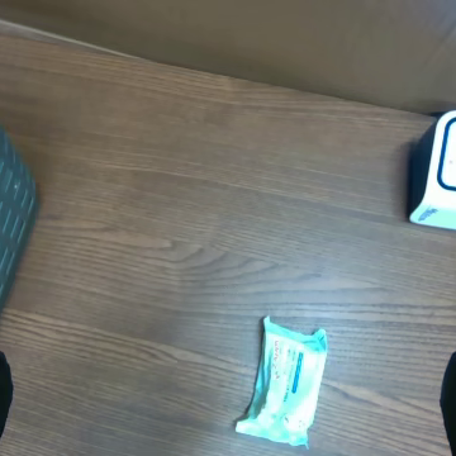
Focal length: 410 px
Please say whether the packet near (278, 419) lies to the right of the robot's hand. True or false?
true
How far does the hand need to go straight ahead to be even with the packet in inches? Digits only.
9.0
